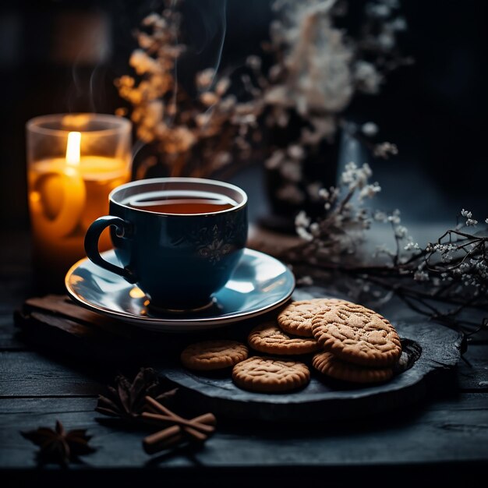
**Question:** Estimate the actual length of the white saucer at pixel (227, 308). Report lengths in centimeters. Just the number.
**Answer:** 14.6

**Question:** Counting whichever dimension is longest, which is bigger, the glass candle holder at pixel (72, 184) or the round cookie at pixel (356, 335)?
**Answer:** glass candle holder

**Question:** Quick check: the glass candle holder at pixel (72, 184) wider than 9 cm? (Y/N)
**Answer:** N

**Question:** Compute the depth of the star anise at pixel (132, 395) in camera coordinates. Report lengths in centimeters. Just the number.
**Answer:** 62.4

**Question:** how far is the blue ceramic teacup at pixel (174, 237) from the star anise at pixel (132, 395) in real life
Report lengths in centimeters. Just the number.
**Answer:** 10.2

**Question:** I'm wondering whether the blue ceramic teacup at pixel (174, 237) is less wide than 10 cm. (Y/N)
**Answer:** Y

